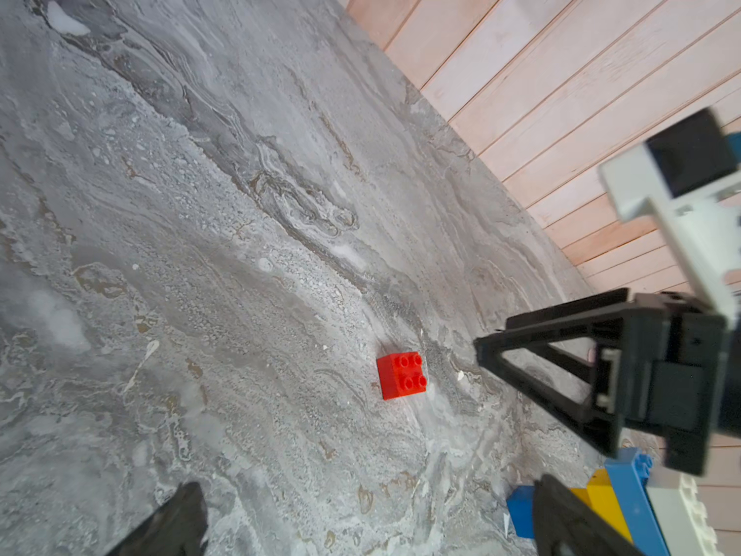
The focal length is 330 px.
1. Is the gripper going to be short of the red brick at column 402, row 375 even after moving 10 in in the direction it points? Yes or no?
no
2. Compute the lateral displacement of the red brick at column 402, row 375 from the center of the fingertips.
2.6 cm right
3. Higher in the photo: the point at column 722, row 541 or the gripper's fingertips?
the gripper's fingertips
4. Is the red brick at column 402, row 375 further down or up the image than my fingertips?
up
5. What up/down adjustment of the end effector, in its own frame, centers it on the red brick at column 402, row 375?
7.5 cm down
